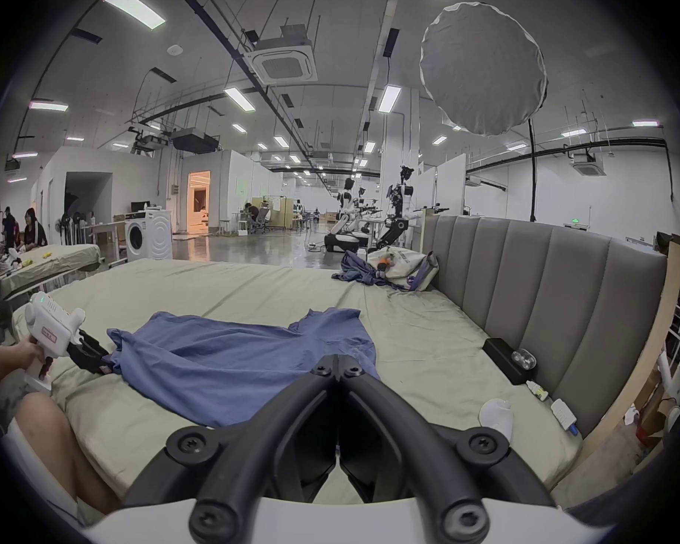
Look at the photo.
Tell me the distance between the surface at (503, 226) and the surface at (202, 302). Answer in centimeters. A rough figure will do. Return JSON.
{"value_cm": 100}
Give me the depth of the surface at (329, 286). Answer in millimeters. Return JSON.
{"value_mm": 902}
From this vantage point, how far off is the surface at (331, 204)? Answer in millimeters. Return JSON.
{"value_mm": 7552}
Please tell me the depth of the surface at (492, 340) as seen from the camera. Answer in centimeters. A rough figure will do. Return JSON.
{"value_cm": 45}
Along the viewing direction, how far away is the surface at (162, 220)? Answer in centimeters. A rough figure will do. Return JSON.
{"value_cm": 237}
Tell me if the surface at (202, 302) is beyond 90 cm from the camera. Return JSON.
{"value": false}
